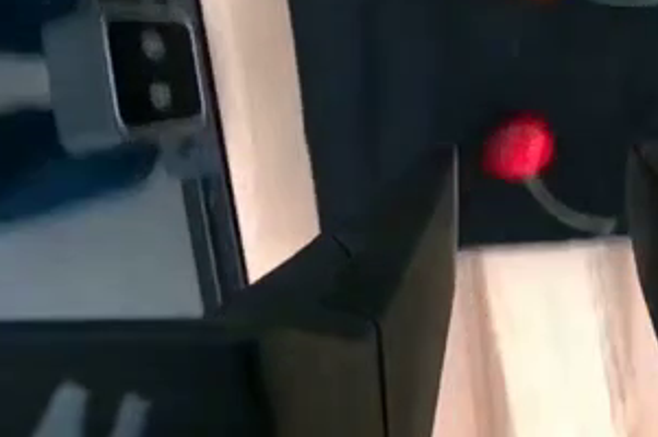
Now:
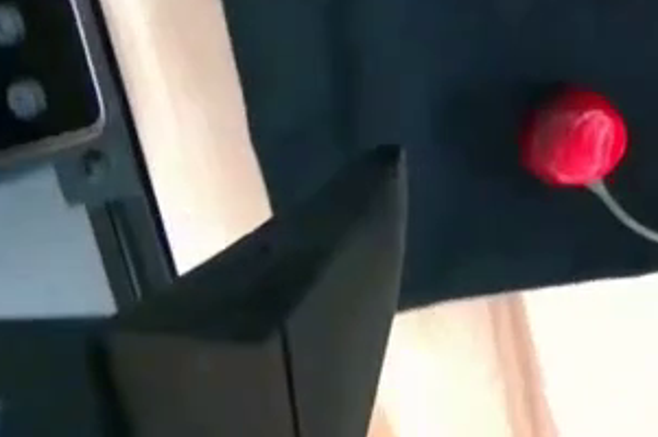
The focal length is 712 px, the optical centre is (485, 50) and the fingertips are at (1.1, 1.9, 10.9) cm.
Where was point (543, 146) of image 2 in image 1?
[498, 152]
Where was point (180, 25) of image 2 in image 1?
[261, 59]
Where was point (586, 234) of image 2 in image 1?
[521, 213]
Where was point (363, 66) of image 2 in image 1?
[386, 93]
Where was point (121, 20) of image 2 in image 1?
[220, 58]
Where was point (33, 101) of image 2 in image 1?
[163, 97]
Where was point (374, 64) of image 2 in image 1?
[393, 92]
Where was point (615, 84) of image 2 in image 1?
[551, 112]
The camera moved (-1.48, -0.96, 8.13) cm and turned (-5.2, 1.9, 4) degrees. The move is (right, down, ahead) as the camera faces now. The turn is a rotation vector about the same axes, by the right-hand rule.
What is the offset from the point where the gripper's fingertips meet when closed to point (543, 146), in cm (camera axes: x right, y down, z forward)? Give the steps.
Match in image 1: (498, 152)
Lens distortion: small
Corrected for the turn = (498, 152) rotated by (5.2, -1.9, -4) degrees = (479, 86)
Shift in x = 479 - 543 = -64 px
Pixels from centre = 479 - 485 = -6 px
Depth = (focal length * move right - pixels from centre * move ahead) / shift = (712 * (-1.48) - (-6) * 8.13) / (-64) = (-1053.76 - (-48.78)) / (-64) = -1004.98 / (-64) = 15.7 cm
Right of the camera = (x - centre x) * depth / focal length = (543 - 485) * 15.7 / 712 = 1.3 cm
Down from the camera = (y - centre y) * depth / focal length = (146 - 50) * 15.7 / 712 = 2.1 cm
From the fingertips = (right, down, depth) - fingertips = (1.3, 2.1, 15.7) - (1.1, 1.9, 10.9) = (0.2, 0.2, 4.8) cm
Between the fingers? no
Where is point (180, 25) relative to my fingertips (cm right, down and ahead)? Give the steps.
Match in image 1: (261, 59)
Lens distortion: small
Corrected for the turn = (261, 59) rotated by (5.2, -1.9, -4) degrees = (233, 11)
Shift in x = 233 - 180 = 53 px
Pixels from centre = 233 - 485 = -252 px
Depth = (focal length * move right - pixels from centre * move ahead) / shift = (712 * (-1.48) - (-252) * 8.13) / 53 = (-1053.76 - (-2048.76)) / 53 = 995 / 53 = 18.8 cm
Right of the camera = (x - centre x) * depth / focal length = (180 - 485) * 18.8 / 712 = -8.1 cm
Down from the camera = (y - centre y) * depth / focal length = (25 - 50) * 18.8 / 712 = -0.7 cm
From the fingertips = (right, down, depth) - fingertips = (-8.1, -0.7, 18.8) - (1.1, 1.9, 10.9) = (-9.2, -2.6, 7.9) cm
Between the fingers? no
